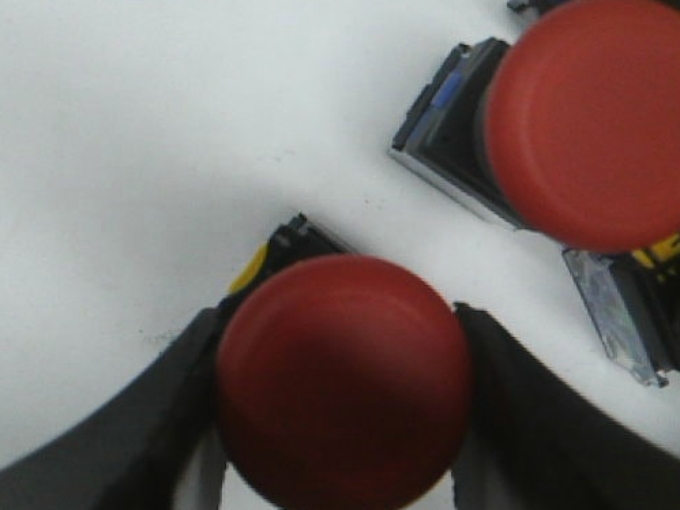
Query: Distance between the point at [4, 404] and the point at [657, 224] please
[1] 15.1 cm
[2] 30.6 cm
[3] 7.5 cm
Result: 1
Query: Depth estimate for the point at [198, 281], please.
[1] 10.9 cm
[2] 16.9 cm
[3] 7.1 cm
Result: 2
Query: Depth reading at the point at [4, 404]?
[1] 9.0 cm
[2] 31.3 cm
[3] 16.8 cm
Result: 3
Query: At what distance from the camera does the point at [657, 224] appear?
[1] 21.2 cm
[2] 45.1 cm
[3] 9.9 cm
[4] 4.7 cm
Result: 3
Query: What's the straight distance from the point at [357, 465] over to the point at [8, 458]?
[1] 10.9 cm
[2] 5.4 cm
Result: 1
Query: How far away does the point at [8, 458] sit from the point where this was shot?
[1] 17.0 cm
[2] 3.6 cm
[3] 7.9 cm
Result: 1
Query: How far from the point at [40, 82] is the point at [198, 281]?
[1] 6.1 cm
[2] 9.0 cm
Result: 1
